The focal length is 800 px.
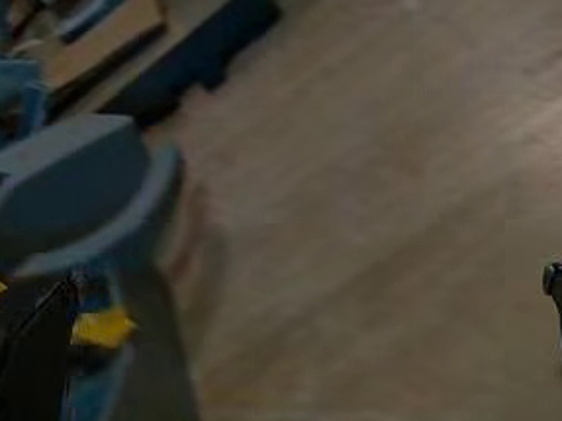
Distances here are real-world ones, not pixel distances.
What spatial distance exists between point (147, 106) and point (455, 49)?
0.403 ft

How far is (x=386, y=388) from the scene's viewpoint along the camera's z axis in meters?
0.17

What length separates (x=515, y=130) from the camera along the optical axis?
0.19 m

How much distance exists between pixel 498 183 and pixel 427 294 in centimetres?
3.0

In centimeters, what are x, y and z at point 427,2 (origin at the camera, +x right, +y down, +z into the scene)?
(4.3, -6.1, 23.4)

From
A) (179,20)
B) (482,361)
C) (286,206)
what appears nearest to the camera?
(482,361)

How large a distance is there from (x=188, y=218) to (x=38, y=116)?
131mm

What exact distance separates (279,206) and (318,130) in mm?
26

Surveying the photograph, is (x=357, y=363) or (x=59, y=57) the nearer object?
(x=357, y=363)

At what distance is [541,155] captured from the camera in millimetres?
178

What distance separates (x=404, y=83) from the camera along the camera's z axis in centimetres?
22.0

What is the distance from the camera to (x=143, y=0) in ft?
1.14

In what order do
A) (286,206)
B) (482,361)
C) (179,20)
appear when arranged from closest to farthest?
(482,361) → (286,206) → (179,20)

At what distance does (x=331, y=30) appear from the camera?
0.26 m

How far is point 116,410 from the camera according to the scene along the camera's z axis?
168 mm

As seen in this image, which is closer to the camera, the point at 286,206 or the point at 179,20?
the point at 286,206

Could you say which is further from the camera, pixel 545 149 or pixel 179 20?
pixel 179 20

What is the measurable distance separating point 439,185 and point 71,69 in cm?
21.2

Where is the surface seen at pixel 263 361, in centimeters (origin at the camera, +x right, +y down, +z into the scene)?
(-0.5, 3.6, 19.5)

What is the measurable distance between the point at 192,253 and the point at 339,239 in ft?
0.17

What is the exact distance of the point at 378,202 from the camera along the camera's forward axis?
0.662 ft

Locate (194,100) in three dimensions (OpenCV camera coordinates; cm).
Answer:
(-3.1, -3.9, 28.1)

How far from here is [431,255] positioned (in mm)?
183
